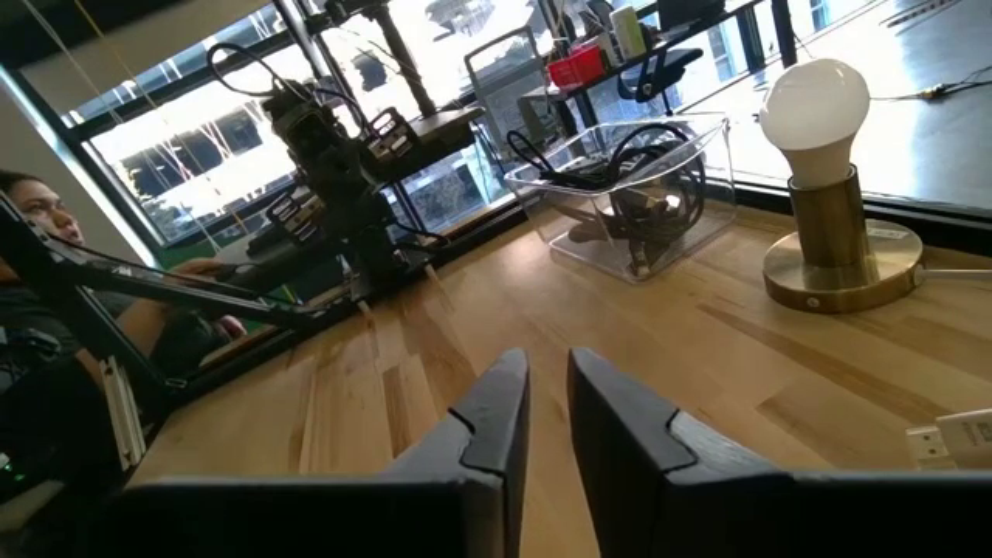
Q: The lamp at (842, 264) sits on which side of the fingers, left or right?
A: Aligning the TCP with the lamp at (842, 264) requires a shift to the right.
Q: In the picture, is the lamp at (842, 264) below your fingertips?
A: No.
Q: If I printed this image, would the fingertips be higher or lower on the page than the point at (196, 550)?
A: The fingertips are higher in the image.
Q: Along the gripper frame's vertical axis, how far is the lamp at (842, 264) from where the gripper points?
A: In the end effector's frame, the vertical correction needed to align with the lamp at (842, 264) is 2.1 inches down.
